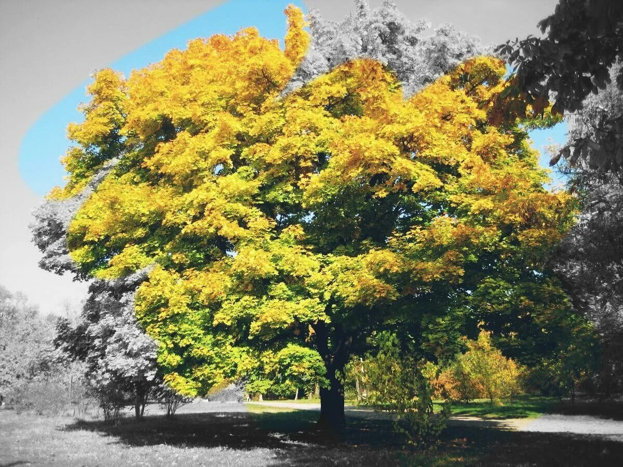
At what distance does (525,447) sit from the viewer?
14.1 m

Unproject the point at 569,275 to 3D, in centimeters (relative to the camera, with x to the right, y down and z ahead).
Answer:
(692, 112, 1220)

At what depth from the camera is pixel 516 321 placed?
47.7 ft

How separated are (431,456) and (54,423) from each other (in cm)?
1866

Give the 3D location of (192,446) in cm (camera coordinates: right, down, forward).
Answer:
(-393, 705, 1507)

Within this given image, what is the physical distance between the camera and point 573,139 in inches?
418

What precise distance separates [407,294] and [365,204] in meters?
3.17

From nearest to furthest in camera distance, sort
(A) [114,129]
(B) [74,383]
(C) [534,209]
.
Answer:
(C) [534,209] < (A) [114,129] < (B) [74,383]

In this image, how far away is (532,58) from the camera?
19.1 feet

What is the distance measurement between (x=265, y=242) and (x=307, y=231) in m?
2.09

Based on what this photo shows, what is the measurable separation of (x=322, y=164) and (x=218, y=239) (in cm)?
463

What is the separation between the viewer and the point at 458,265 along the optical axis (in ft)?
44.2

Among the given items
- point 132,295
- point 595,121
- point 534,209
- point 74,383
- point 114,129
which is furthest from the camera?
point 74,383

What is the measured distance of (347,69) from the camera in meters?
16.0

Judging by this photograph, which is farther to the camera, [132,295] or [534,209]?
[132,295]

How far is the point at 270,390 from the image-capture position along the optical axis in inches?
572

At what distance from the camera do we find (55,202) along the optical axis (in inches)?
711

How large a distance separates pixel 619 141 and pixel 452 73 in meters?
12.2

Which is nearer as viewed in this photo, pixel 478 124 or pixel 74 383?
pixel 478 124

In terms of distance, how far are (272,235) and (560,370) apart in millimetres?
14754

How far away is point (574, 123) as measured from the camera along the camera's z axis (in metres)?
11.5

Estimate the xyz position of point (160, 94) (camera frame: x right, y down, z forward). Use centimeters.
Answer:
(-582, -534, 1752)

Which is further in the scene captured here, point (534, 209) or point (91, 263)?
point (91, 263)
